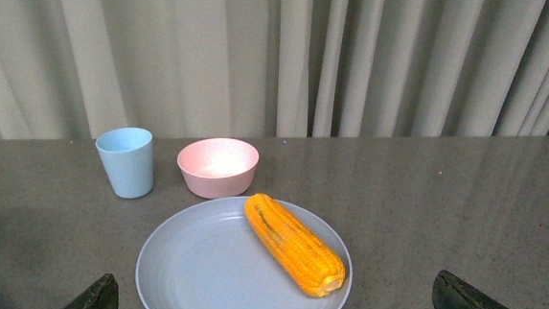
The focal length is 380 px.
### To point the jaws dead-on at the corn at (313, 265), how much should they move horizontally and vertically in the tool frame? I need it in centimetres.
right 6.1 centimetres / down 17.6 centimetres

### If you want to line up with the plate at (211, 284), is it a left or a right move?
left

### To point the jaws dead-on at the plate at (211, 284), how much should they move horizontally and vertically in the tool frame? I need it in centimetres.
left 4.2 centimetres / down 21.5 centimetres

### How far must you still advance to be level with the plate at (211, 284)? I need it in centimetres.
roughly 23.0 centimetres

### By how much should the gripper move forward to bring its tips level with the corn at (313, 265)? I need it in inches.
roughly 8.5 inches

